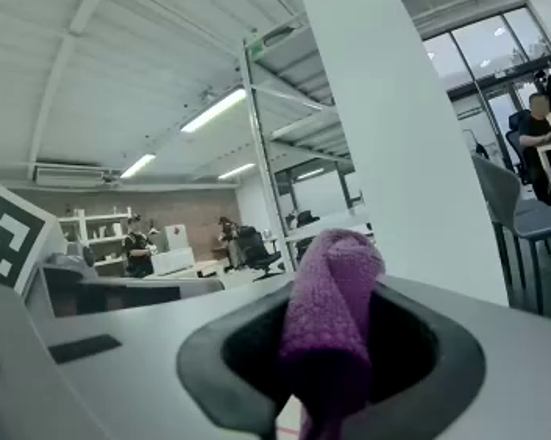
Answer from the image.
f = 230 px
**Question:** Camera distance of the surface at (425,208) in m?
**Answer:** Approximately 0.41 meters.

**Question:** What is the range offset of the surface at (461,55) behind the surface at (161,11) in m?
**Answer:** Around 1.65 meters deeper.

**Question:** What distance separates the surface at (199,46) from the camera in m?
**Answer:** 1.92 meters, roughly.

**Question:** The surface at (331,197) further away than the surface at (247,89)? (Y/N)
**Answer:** Y

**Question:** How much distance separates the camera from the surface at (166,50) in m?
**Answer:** 1.90 meters, roughly.

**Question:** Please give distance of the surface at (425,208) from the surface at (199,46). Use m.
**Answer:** I'd say 2.47 meters.

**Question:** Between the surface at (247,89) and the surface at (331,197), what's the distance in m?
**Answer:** Straight line: 3.98 meters.

